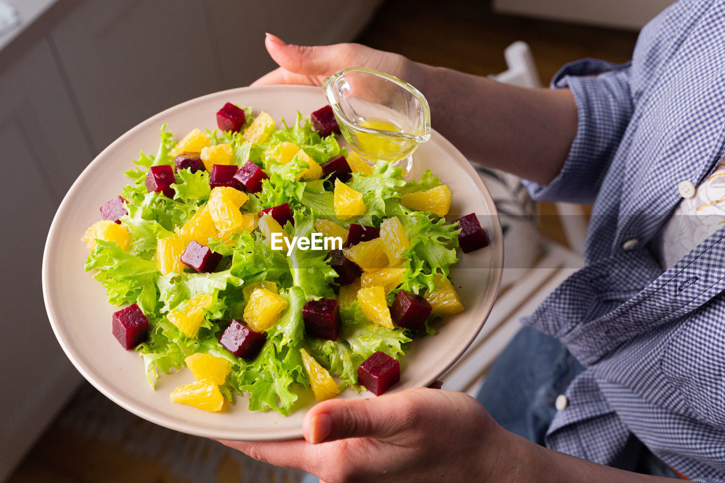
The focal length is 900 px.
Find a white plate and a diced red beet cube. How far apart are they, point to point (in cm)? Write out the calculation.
White plate: at (126, 368), depth ≈ 51.1 cm
Diced red beet cube: at (242, 340), depth ≈ 50.4 cm
Gap in the image plane ≈ 6.9 cm
Depth gap = 51.1 - 50.4 = 0.7 cm
Total distance = sqrt(gap in the image plane^2 + depth gap^2) = sqrt(6.9^2 + 0.7^2) = 6.9 cm
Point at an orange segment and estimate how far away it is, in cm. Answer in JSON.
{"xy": [199, 396], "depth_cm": 49.5}
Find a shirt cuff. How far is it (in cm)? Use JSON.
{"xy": [591, 128], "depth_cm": 67.7}
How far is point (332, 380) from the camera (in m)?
0.500
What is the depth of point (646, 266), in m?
0.614
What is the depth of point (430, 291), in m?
0.521
